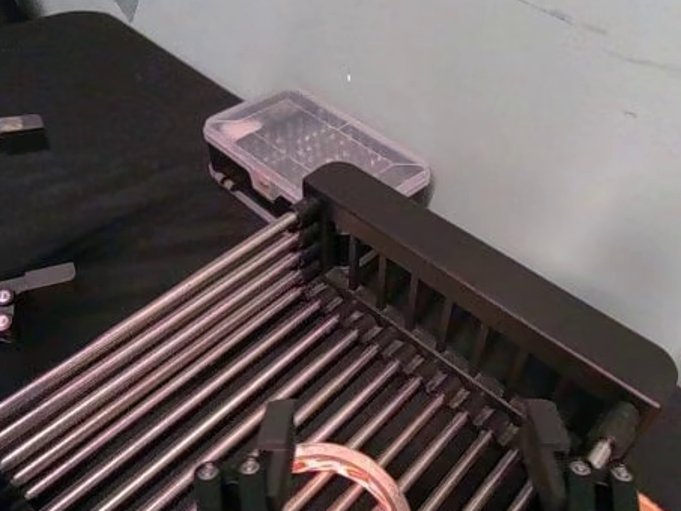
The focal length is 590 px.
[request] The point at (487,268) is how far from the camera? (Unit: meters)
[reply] Approximately 0.291 meters.
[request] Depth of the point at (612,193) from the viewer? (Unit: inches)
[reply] I'd say 12.7 inches.
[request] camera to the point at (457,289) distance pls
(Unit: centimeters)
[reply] It's about 29.0 centimeters away.
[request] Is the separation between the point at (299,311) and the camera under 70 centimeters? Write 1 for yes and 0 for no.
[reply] 1
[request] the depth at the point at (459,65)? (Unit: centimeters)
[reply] Estimated at 36.0 centimeters.
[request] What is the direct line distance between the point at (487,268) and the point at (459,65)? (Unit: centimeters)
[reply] That's roughly 14.2 centimeters.
